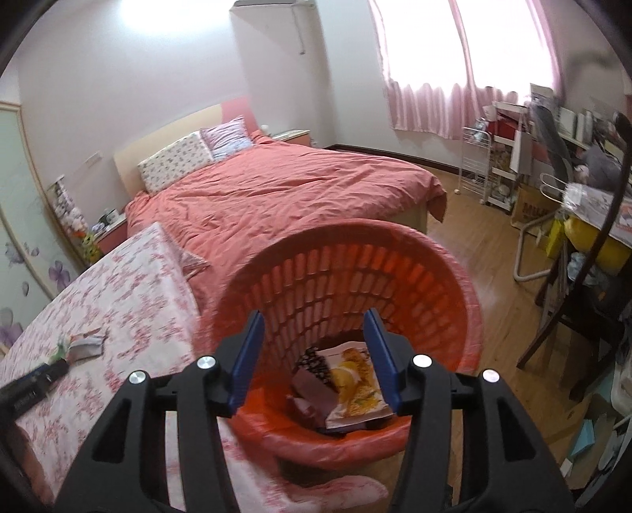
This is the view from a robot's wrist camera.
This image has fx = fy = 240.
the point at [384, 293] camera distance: 355 millimetres
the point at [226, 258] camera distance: 740 millimetres
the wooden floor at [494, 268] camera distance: 1074 millimetres
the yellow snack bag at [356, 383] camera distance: 287 millimetres
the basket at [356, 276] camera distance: 361 millimetres
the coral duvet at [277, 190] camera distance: 1144 millimetres
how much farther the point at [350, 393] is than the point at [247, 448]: 144 millimetres
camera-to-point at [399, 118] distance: 2122 millimetres
